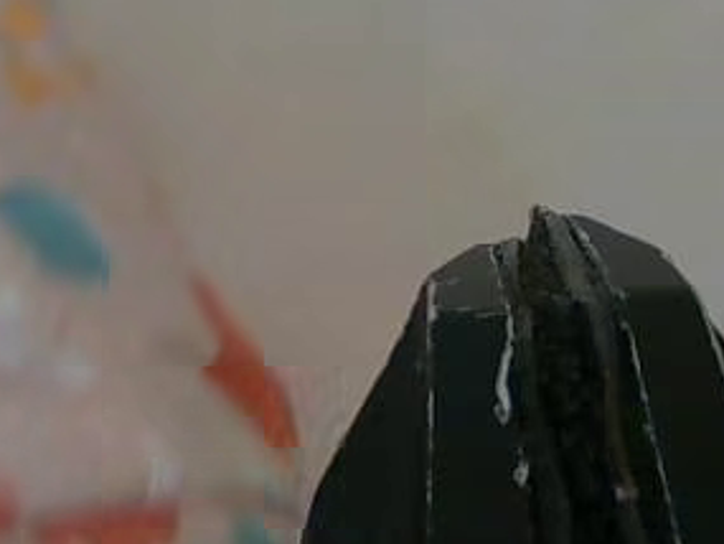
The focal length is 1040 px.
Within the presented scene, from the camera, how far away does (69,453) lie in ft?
0.477

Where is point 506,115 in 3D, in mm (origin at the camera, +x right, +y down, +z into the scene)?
(32, -34, 214)

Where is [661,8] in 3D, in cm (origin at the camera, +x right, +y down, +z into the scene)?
(6.5, -5.7, 20.8)

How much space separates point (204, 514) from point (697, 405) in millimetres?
99

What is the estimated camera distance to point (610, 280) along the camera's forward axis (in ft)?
0.262

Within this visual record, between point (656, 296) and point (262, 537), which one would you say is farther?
point (262, 537)

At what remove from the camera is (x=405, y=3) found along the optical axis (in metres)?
0.226

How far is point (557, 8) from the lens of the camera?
8.46 inches

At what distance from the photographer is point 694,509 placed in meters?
0.063

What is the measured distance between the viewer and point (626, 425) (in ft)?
0.223

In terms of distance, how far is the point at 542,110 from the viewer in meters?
0.212

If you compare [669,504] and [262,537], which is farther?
[262,537]

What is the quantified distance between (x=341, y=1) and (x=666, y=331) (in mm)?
173

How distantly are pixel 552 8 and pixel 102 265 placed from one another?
0.111 meters

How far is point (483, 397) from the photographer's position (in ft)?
0.236

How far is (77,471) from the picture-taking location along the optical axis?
0.475 ft

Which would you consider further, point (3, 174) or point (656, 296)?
point (3, 174)

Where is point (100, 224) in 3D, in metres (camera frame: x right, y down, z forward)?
(-0.046, -0.009, 0.182)

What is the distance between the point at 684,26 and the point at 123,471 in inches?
5.63

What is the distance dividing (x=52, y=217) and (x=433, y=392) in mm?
116
